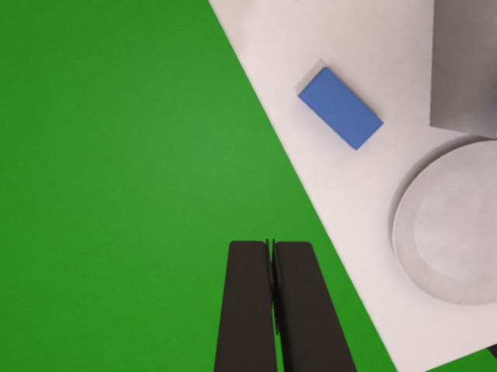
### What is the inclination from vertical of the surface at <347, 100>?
about 90 deg

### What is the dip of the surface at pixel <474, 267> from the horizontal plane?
about 0 deg

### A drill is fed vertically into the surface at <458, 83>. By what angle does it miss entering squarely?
about 90 deg

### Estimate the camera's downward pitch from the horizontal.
about 75 deg

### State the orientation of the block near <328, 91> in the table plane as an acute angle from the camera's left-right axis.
about 42 deg

